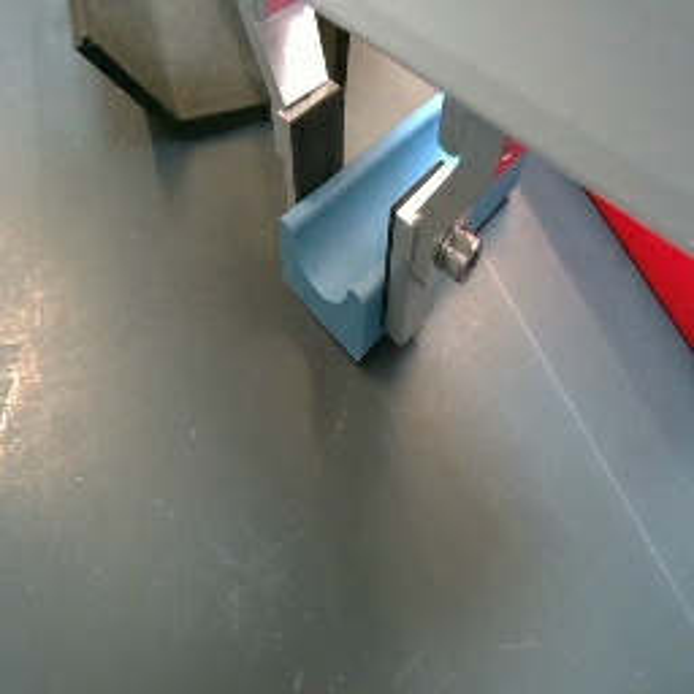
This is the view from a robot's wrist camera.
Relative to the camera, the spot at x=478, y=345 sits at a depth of 14.9 cm.
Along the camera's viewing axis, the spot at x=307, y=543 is 11.6 cm out.
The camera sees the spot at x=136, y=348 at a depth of 13.7 cm.
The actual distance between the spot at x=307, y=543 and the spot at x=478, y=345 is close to 7.8 cm.
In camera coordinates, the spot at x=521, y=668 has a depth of 10.8 cm.
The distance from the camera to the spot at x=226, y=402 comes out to 13.2 cm.
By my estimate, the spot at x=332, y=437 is 13.0 cm from the camera.
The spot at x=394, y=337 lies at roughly 14.0 cm from the camera.
